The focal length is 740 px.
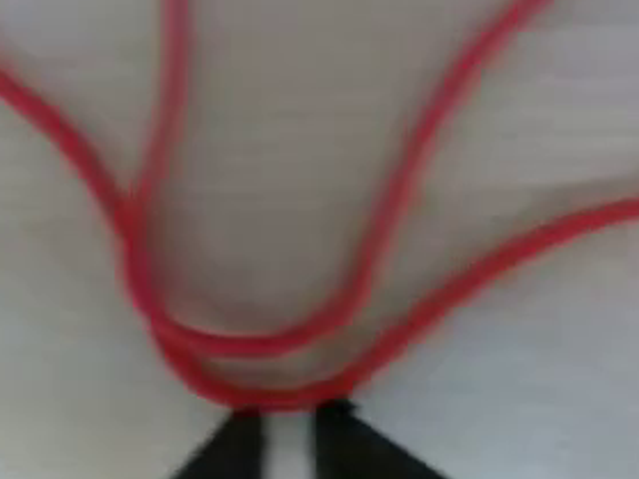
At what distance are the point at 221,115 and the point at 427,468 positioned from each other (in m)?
0.044

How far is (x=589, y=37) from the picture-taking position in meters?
0.078

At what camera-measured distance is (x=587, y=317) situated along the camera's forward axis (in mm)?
90

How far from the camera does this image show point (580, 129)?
0.268ft

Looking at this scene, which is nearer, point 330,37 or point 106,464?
point 330,37

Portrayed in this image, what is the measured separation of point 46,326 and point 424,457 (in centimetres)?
5.1

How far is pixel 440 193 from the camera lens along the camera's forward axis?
0.276ft

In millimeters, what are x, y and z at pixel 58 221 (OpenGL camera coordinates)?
(-31, 2, -85)

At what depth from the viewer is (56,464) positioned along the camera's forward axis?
0.323ft

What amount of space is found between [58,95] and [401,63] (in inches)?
1.44

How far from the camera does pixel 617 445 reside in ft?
0.315

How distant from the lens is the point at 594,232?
0.282ft

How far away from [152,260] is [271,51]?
0.027 m

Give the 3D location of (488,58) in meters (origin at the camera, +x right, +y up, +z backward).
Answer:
(0.016, 0.018, -0.079)

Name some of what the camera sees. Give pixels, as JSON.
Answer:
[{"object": "red rubber band", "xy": [411, 159]}]

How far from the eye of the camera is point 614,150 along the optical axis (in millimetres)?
83
